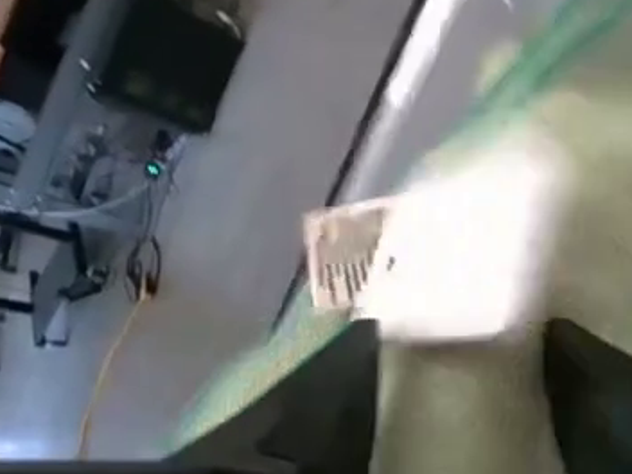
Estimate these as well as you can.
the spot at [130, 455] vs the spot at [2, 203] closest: the spot at [130, 455]
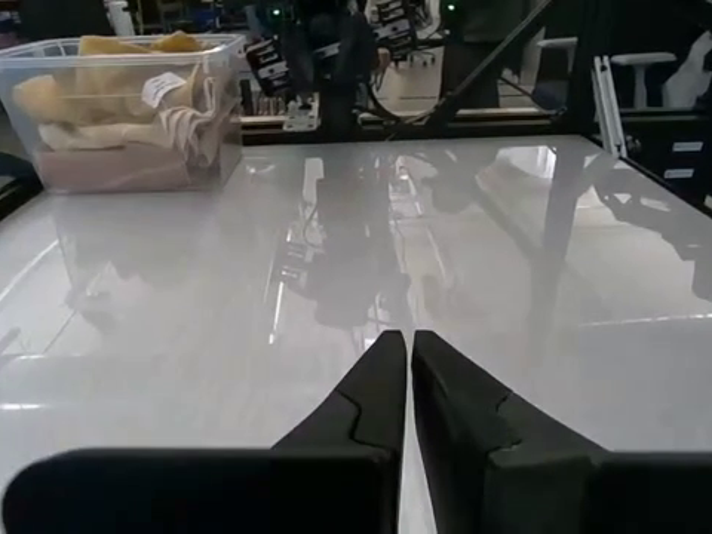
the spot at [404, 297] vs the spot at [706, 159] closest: the spot at [404, 297]
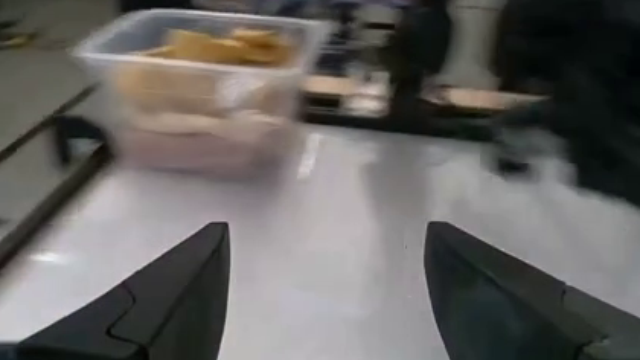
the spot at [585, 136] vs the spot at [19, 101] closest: the spot at [585, 136]
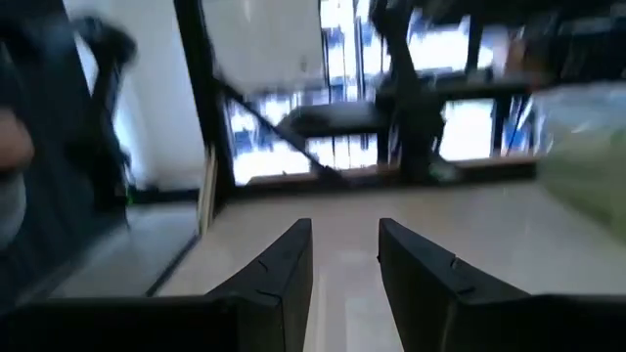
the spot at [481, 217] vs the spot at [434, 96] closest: the spot at [481, 217]
